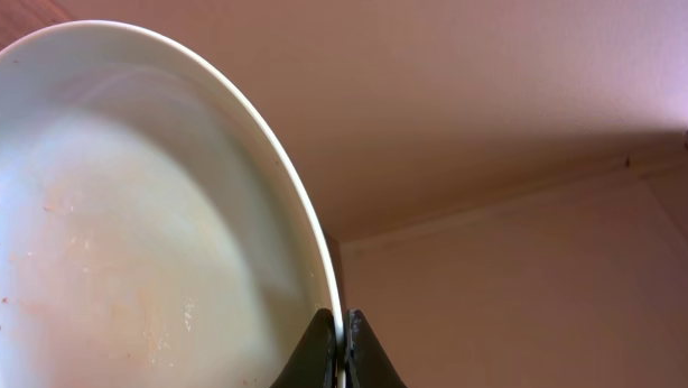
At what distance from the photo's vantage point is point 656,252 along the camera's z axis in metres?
0.64

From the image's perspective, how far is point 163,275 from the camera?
12.0 centimetres

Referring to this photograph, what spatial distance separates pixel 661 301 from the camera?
608 millimetres

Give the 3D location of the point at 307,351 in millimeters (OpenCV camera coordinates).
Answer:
(-7, 30, 69)

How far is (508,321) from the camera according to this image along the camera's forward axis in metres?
0.69

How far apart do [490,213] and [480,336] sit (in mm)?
256

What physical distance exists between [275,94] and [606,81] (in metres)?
0.48

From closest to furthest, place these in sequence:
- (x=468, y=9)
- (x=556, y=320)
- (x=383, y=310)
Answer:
(x=468, y=9) → (x=556, y=320) → (x=383, y=310)

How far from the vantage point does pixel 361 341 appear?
0.239 feet

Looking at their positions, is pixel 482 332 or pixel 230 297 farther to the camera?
pixel 482 332

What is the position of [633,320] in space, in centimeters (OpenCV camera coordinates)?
(48.5, 21.1, 61.1)

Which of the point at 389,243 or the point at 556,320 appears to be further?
the point at 389,243

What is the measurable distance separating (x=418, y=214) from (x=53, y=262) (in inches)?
29.70

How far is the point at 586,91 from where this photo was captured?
0.55 meters

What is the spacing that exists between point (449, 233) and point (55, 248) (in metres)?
0.77

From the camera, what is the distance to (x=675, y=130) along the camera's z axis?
660 millimetres

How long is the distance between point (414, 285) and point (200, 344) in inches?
28.36

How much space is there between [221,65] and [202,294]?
0.39 meters

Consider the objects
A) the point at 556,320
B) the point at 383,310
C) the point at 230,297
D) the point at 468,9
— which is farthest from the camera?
the point at 383,310

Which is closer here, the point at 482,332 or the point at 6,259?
the point at 6,259

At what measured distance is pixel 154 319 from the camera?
0.12m

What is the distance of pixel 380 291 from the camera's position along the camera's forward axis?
32.34 inches

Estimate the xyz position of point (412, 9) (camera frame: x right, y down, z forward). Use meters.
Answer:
(0.078, -0.207, 0.406)
